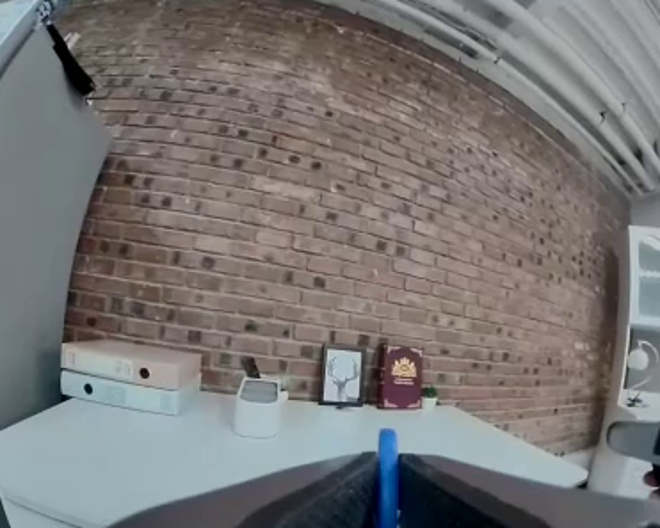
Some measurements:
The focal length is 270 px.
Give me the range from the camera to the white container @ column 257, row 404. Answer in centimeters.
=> Roughly 53.5cm from the viewpoint.
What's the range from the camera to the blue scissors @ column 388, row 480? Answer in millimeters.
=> Its depth is about 80mm.
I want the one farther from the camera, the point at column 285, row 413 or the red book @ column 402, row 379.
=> I'd go with the red book @ column 402, row 379.
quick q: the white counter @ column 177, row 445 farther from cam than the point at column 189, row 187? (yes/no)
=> no
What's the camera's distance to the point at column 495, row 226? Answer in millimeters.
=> Looks like 1150mm.
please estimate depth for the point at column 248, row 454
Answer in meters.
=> The point at column 248, row 454 sits about 0.441m away.
